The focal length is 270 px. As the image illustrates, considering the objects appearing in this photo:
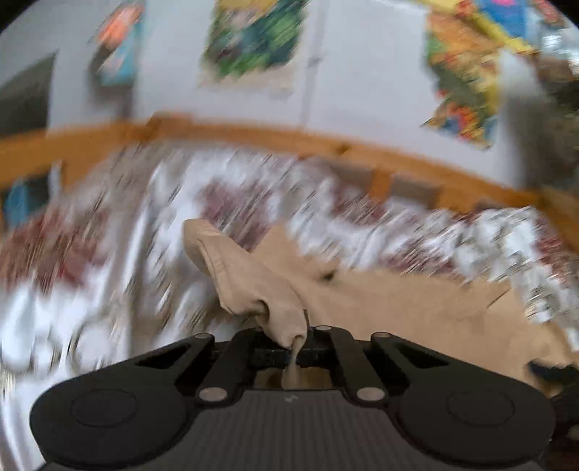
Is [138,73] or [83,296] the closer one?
[83,296]

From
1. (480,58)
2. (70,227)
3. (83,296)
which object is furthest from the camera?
(480,58)

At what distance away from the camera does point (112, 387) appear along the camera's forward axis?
0.170 feet

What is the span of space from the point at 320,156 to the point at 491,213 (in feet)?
1.506

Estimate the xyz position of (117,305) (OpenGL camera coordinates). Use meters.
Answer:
(-0.149, -0.049, -0.189)

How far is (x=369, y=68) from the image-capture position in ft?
1.781

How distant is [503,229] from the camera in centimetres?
47.8

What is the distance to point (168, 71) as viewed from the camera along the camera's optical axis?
561 mm

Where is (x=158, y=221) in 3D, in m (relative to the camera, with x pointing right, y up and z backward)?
(-0.164, 0.034, -0.299)

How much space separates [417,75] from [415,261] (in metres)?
0.495

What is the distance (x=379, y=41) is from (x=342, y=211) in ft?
1.537

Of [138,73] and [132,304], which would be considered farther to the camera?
[138,73]

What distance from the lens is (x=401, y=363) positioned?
7.0 centimetres

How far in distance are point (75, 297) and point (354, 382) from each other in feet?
0.743

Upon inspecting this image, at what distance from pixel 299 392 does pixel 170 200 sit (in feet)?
1.089

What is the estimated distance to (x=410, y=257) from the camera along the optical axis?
17.36 inches

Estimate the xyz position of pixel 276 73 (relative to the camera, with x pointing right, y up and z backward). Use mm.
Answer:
(-38, 437, -564)

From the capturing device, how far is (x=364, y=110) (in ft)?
1.939

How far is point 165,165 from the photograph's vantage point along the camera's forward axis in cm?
37.9

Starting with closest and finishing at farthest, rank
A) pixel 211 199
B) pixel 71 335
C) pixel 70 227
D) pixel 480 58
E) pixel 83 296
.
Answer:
1. pixel 71 335
2. pixel 83 296
3. pixel 70 227
4. pixel 211 199
5. pixel 480 58

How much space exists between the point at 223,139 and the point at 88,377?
0.610 m

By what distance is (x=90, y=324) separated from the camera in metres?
0.164

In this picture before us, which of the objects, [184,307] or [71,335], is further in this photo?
[184,307]
